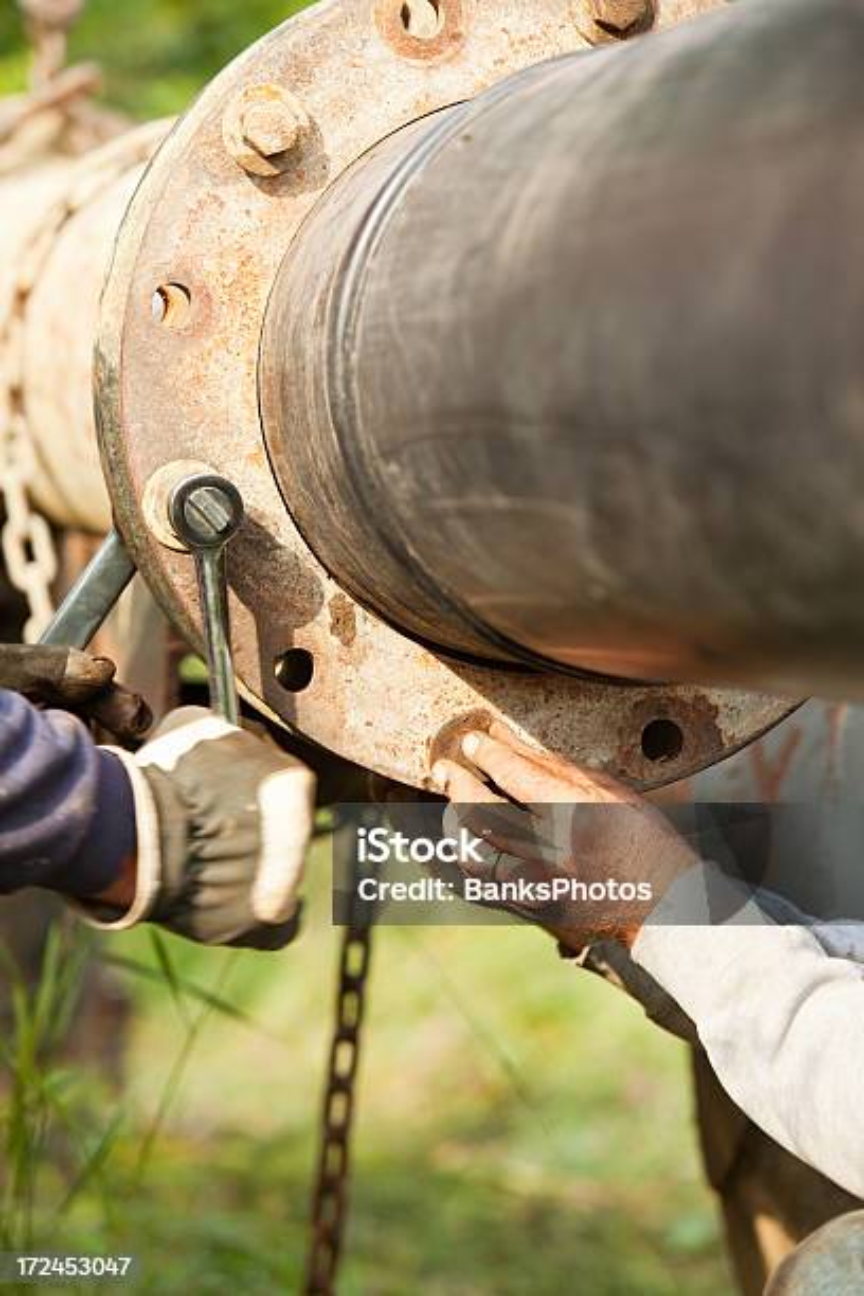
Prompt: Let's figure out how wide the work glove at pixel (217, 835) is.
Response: 0.11 m

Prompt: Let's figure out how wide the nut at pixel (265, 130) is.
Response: 0.04 m

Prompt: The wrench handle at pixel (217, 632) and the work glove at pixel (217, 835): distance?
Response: 0.12 m

